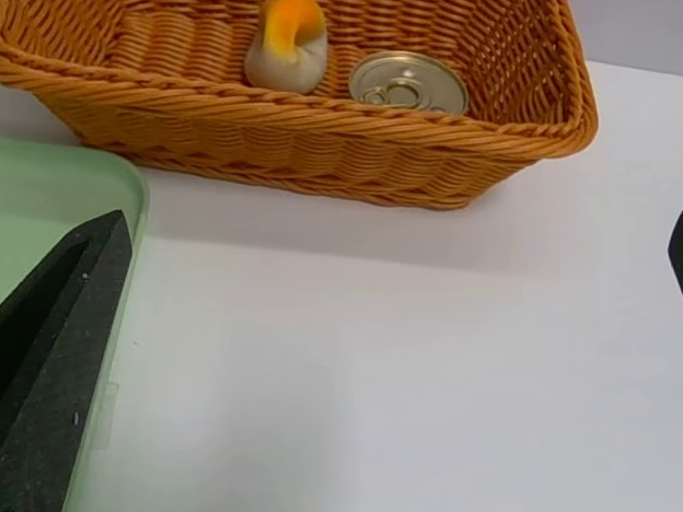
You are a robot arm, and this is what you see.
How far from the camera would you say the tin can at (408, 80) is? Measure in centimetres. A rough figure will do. I'd estimate 40 cm.
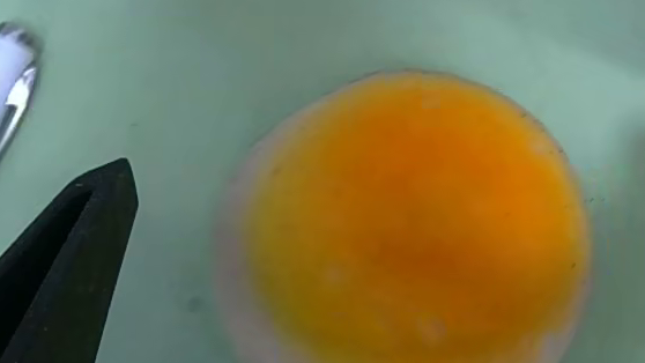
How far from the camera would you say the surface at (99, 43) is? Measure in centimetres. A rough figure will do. I'd estimate 17 cm.
